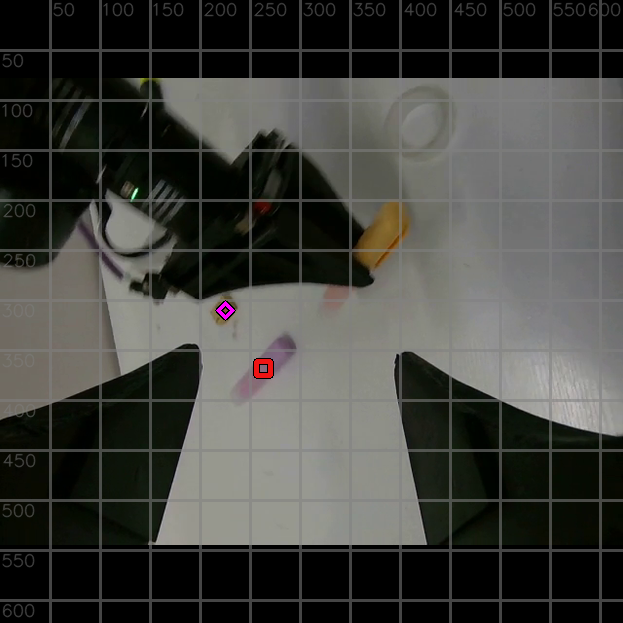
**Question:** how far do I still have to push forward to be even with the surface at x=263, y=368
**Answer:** about 143 mm

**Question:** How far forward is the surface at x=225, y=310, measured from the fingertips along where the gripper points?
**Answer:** about 206 mm

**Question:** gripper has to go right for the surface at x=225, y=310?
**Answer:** nope

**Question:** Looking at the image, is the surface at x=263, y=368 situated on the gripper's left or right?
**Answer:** left

